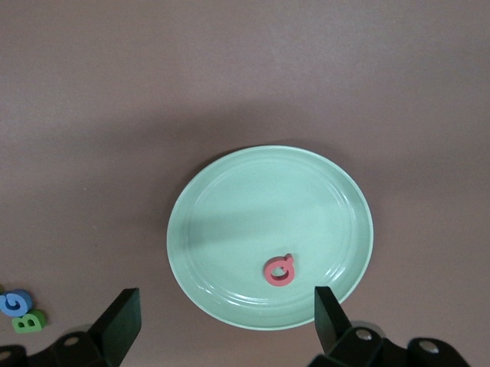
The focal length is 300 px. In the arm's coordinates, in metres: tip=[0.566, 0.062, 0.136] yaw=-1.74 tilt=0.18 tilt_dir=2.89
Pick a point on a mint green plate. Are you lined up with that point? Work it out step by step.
Mint green plate: pixel (253, 206)
Spot straight below the gripper: (236, 206)
Offset right in the picture ≈ 0.016 m
Offset up in the picture ≈ 0.000 m
Picture right, in the arm's axes = (cos(yaw), sin(yaw)) = (cos(-1.74), sin(-1.74)) = (-0.168, -0.986)
Picture up, in the arm's axes = (-sin(yaw), cos(yaw)) = (0.986, -0.168)
Move = offset right · picture right + offset up · picture up = 0.016 · (-0.168, -0.986) + 0.000 · (0.986, -0.168) = (-0.003, -0.016) m
New position = tip + move = (0.566, 0.062) + (-0.003, -0.016) = (0.563, 0.046) m
Distance to move = √((-0.003)² + (-0.016)²) = 0.016 m
Lined up (within 0.02 m)? 0.016 < 0.02, so yes
